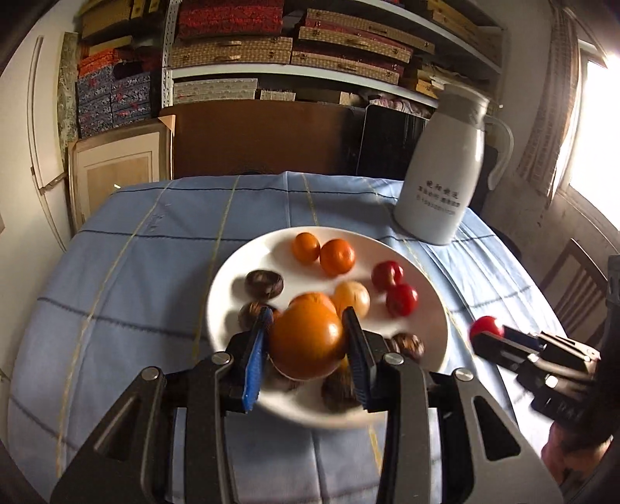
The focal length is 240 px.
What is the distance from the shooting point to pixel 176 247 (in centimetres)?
31.5

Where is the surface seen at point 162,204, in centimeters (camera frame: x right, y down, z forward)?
(-28.1, -9.9, 39.9)

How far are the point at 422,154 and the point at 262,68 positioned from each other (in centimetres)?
85.8

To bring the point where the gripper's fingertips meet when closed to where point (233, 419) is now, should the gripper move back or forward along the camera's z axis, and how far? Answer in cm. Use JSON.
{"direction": "forward", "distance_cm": 3.0}

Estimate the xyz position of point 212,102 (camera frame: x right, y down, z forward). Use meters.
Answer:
(-0.419, -0.677, 0.837)

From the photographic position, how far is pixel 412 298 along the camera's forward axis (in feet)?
0.796

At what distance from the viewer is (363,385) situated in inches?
2.77

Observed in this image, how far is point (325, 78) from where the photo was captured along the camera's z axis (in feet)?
2.825

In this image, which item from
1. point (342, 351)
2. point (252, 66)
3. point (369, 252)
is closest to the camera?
point (342, 351)

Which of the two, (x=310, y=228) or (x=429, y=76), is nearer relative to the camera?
(x=310, y=228)

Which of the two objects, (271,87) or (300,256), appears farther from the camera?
(271,87)

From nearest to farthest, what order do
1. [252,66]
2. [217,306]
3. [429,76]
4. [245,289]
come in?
[217,306], [245,289], [252,66], [429,76]

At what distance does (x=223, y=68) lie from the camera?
0.745 metres

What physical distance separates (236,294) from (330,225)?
0.219m

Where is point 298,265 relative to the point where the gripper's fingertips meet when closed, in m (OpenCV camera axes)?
(-0.010, -0.021, 0.176)

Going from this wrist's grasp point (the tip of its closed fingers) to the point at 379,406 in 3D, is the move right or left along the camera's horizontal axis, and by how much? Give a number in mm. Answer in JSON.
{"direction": "right", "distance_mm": 24}

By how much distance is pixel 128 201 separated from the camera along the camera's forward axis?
39.5cm

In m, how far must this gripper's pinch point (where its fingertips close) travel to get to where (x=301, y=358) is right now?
0.038

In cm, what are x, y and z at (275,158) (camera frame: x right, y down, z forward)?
(-14.5, -44.7, 103.5)

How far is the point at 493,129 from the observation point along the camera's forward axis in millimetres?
1052

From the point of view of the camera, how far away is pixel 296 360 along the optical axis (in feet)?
0.309

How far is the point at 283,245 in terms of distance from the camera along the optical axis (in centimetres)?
31.1

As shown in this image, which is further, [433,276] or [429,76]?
[429,76]

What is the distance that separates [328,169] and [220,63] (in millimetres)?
735

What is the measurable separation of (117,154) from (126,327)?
103.7 cm

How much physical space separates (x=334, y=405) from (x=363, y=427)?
0.046 meters

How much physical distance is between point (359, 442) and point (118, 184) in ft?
4.130
